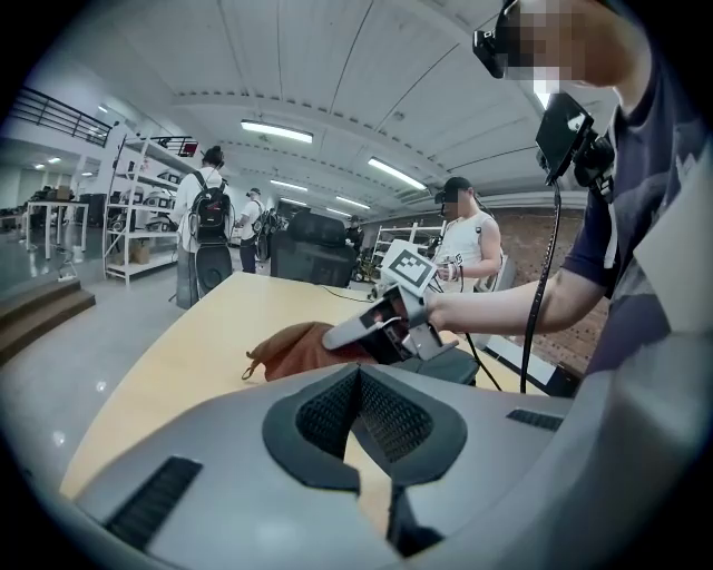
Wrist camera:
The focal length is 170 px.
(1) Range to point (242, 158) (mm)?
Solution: 3419
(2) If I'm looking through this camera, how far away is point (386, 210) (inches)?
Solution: 199.2
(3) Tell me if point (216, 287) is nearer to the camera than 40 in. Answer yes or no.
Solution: Yes
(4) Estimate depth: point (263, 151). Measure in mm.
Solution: 3077
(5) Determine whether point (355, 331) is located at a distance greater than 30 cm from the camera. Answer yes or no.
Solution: No
